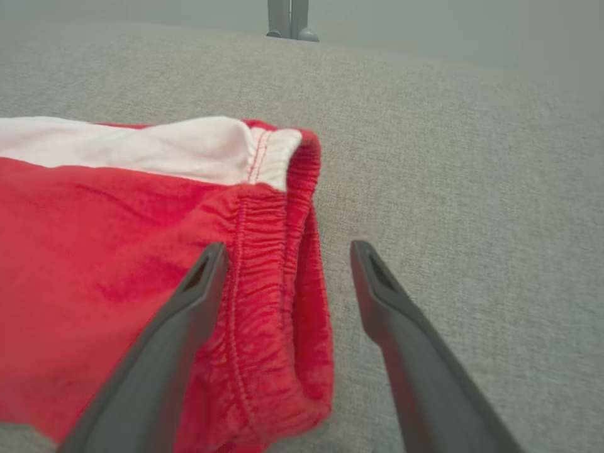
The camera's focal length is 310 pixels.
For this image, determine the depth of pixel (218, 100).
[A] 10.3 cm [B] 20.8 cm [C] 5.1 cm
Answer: B
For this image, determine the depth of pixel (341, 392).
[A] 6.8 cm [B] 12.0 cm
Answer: B
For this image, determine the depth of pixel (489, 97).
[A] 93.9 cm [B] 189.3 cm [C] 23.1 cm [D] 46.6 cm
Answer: C
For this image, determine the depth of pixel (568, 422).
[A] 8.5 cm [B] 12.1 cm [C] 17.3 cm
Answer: B
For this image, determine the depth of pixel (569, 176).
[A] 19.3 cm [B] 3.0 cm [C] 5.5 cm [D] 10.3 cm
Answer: A
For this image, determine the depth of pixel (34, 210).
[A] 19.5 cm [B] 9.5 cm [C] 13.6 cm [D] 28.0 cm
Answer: C
